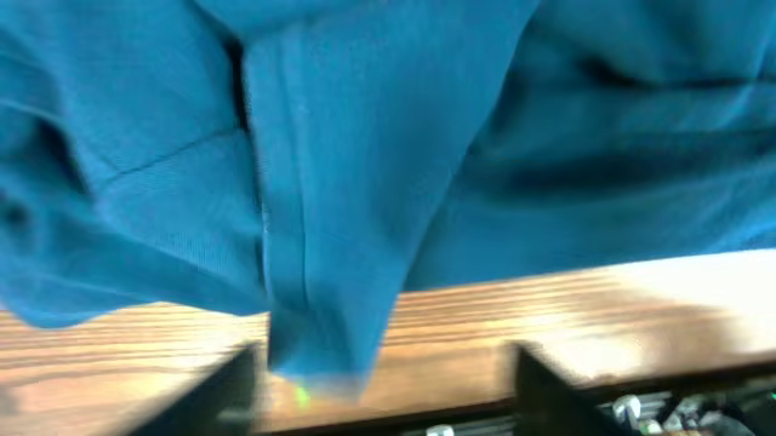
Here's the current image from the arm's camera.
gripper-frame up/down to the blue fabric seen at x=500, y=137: up: 1.8 cm
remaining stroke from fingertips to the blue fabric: 14.1 cm
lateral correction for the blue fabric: right
